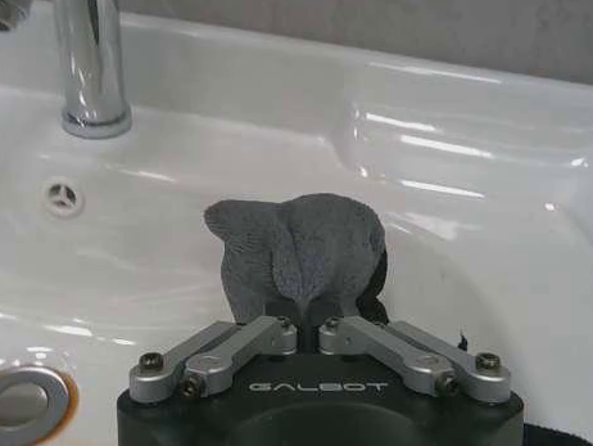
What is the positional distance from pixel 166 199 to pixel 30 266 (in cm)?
10.5

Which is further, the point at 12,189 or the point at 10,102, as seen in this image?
the point at 10,102

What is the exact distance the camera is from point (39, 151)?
1.095 feet

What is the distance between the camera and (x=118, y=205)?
33.5 centimetres

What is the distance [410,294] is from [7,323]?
267 millimetres

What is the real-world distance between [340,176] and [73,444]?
0.245 m

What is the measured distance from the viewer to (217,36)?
1.200 ft

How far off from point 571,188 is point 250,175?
241 millimetres

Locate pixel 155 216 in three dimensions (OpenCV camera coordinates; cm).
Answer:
(-9.6, -0.4, 33.7)

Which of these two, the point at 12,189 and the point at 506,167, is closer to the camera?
the point at 12,189

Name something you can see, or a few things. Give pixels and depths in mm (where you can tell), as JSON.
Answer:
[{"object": "drain", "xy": [14, 402], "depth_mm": 311}, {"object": "towel", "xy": [300, 249]}, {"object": "tap", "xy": [82, 12], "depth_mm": 291}]

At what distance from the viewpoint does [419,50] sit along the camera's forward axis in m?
0.387

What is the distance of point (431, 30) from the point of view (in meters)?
0.377

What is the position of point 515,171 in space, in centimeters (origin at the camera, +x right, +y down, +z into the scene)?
(16.5, -3.9, 38.4)

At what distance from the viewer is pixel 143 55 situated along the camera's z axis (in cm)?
37.1

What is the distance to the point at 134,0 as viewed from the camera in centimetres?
37.2

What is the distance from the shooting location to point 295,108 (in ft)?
1.271
